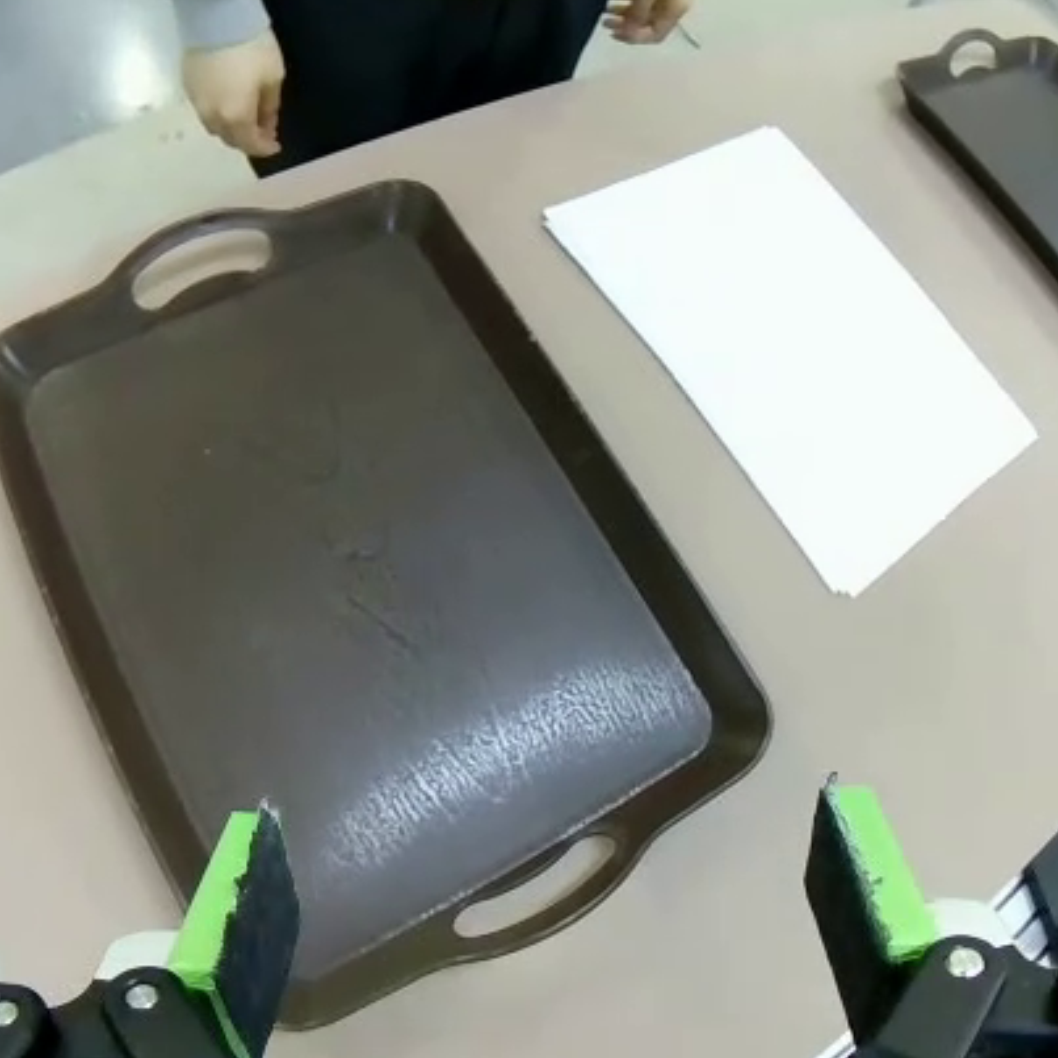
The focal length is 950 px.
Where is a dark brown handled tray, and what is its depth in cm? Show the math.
Position in the image: (358, 578)
Edges: (108, 739), (594, 432)
Size in the image = sqrt((594 - 108)^2 + (739 - 432)^2) = 575 px
Physical size ≈ 28.8 cm
Distance = focal length * physical size / size in the image = 950 * 28.8 / 575 = 47.6 cm
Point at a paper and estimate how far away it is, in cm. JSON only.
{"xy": [830, 376], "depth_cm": 57.2}
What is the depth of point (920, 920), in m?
0.10
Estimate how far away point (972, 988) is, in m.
0.08
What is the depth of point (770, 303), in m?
0.58
